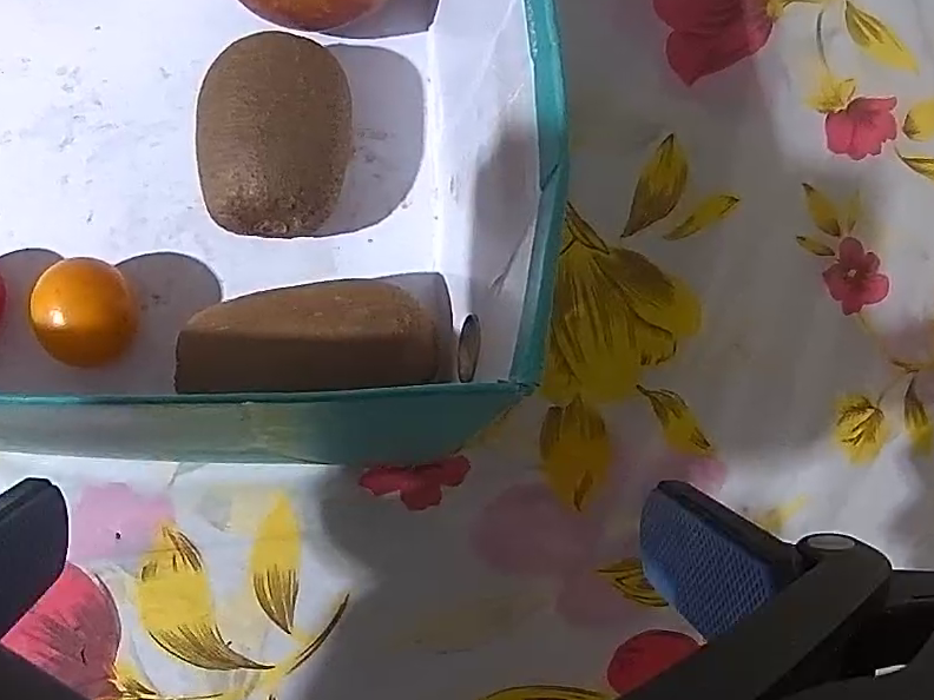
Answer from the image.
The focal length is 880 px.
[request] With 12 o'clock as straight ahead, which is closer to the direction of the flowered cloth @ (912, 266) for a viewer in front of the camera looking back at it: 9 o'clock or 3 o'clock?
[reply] 9 o'clock
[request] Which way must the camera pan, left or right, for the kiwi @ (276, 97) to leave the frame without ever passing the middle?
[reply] Right
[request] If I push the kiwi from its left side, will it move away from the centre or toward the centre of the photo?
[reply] Toward the centre
